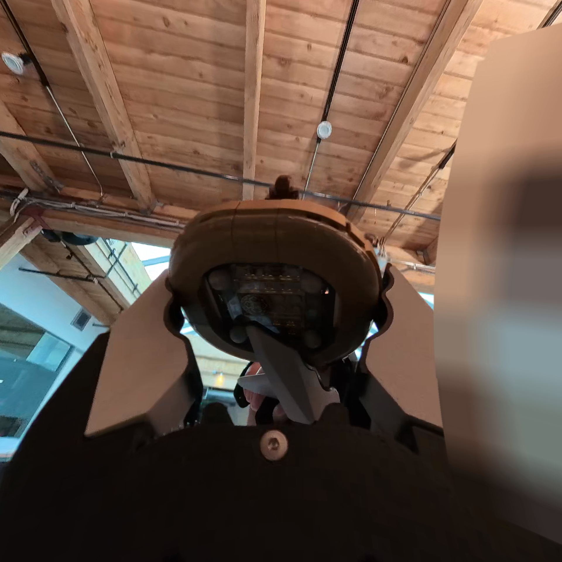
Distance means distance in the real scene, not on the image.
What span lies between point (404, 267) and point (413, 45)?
2185 mm

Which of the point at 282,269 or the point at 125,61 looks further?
the point at 125,61

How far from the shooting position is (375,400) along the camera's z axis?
0.218 ft

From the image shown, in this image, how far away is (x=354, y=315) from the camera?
103mm

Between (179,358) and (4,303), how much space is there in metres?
5.837

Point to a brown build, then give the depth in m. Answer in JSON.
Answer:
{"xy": [282, 185], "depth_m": 0.108}

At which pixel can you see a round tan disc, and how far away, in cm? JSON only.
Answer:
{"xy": [273, 240], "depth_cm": 8.6}

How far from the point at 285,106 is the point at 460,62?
1327 millimetres

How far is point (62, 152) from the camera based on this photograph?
8.714ft

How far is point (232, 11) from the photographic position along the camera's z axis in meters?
1.642

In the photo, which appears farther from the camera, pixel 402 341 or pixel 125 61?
pixel 125 61

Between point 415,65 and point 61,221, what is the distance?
380.1 cm

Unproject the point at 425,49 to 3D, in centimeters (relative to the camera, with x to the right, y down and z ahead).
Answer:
(103.8, -166.7, 169.4)

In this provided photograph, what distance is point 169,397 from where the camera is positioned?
2.55 inches

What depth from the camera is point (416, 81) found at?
68.30 inches

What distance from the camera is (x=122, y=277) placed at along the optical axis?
4.623m

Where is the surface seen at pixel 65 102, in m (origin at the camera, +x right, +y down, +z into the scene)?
(-2.036, -1.687, 2.226)

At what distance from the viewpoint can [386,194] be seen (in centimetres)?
267.2

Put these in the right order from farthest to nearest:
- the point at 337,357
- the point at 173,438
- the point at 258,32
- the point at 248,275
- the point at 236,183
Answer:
the point at 236,183
the point at 258,32
the point at 337,357
the point at 248,275
the point at 173,438
